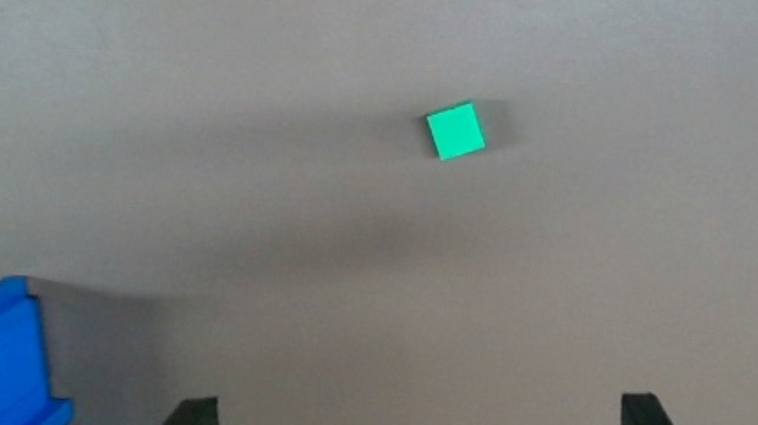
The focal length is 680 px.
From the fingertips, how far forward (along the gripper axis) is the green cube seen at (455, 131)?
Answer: Roughly 36.0 centimetres.
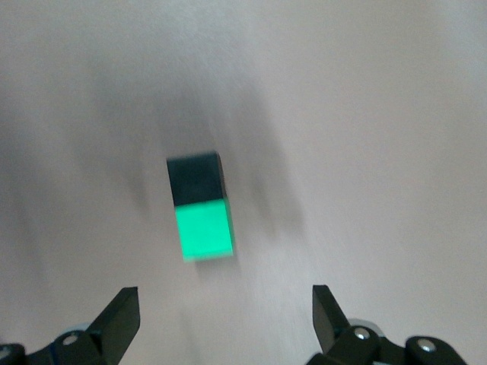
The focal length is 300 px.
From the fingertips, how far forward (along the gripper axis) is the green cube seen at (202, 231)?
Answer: Roughly 3.2 centimetres.
